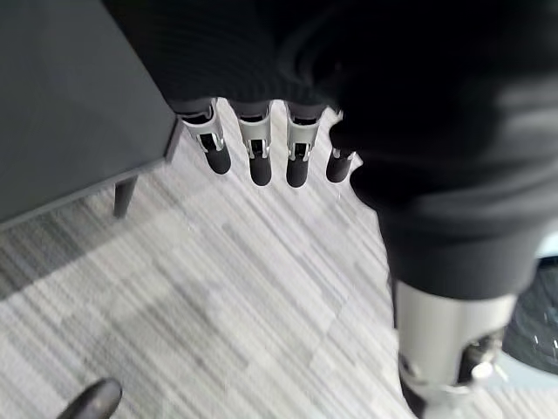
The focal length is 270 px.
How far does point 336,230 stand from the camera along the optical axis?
1.009 m

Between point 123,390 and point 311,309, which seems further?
point 311,309

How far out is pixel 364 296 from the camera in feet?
3.091

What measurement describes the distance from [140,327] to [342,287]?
59.6cm

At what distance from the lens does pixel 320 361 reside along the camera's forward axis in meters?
0.754

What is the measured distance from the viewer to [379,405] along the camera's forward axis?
79.3cm

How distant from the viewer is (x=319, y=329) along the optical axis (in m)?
0.795

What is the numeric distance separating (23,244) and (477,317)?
0.748m

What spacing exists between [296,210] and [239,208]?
0.211m

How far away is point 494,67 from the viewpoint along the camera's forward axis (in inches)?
1.55

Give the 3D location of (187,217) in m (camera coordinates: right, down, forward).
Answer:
(-0.262, -0.018, 0.736)

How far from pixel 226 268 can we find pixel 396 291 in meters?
0.683

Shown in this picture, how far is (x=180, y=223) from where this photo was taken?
0.719 metres

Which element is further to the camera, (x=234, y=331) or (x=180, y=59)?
(x=234, y=331)

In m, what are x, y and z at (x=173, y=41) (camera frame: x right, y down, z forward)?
(-0.026, -0.043, 0.065)

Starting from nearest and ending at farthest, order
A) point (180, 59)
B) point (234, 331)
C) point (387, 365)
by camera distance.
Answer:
point (180, 59) → point (234, 331) → point (387, 365)

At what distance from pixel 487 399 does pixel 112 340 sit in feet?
4.129

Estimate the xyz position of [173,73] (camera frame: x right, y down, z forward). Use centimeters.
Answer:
(-3.1, -4.2, 7.6)

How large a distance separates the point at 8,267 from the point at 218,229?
16.88 inches

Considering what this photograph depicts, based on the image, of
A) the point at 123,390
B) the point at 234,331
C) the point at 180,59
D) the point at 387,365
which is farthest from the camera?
the point at 387,365

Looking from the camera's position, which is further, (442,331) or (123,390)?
(123,390)

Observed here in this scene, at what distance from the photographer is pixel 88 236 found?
60.7 cm

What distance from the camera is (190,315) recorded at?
2.097ft
